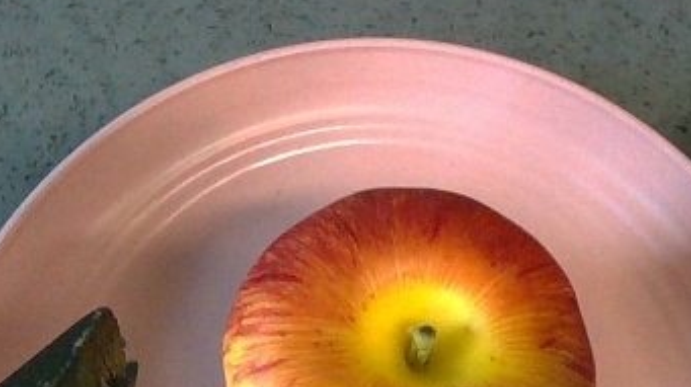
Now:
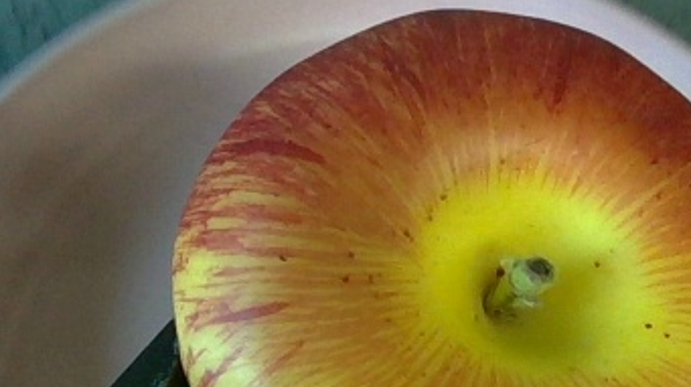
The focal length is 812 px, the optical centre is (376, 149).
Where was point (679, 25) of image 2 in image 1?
[631, 98]
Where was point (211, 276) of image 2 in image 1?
moved
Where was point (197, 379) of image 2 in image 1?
moved
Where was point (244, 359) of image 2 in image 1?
moved
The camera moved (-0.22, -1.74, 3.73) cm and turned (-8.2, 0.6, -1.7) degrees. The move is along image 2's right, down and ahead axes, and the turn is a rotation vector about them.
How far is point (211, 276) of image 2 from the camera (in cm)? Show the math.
Same point in image 1: it moved, so can't triangulate
Estimated depth: about 7.9 cm
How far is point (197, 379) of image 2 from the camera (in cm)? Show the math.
Same point in image 1: it moved, so can't triangulate
Estimated depth: about 7.8 cm
